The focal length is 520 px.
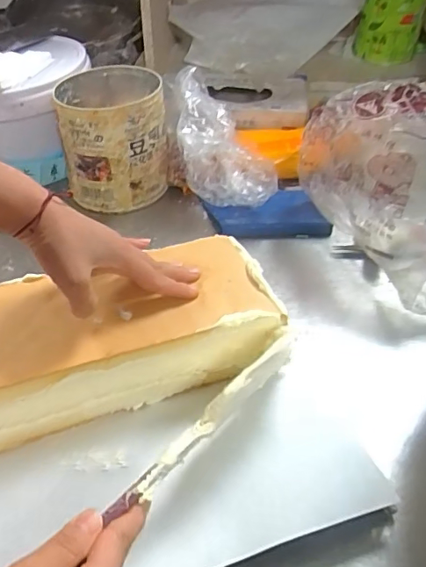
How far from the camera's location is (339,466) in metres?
0.406

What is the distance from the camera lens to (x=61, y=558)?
0.282 meters

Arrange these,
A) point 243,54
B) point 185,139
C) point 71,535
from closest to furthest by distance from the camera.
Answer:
point 71,535 < point 185,139 < point 243,54

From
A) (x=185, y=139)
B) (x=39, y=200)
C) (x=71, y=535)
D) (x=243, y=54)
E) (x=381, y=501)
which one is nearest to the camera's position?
(x=71, y=535)

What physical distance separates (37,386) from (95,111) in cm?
34.1

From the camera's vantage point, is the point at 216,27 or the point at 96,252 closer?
the point at 96,252

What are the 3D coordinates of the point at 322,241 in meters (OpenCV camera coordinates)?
(0.126, -0.051, 0.621)

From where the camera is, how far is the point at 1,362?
0.379 metres

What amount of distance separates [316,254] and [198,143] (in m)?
0.185

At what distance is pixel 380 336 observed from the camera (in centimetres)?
52.4

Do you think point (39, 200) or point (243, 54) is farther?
point (243, 54)

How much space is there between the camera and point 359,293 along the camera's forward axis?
0.565 meters

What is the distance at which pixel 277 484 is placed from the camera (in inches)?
15.40

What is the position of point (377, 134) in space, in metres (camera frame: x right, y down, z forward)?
(0.153, -0.142, 0.497)

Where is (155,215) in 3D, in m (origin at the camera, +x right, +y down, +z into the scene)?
(-0.079, -0.094, 0.694)

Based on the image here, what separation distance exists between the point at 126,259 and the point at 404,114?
297 millimetres

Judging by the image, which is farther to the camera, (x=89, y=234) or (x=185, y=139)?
(x=185, y=139)

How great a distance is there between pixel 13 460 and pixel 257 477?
18.6 cm

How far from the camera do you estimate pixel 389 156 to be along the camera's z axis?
495 millimetres

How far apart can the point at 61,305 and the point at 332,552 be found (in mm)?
265

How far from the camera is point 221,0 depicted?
0.977 m

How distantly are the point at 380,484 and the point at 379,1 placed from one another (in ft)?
2.192

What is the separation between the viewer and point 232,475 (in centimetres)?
39.7
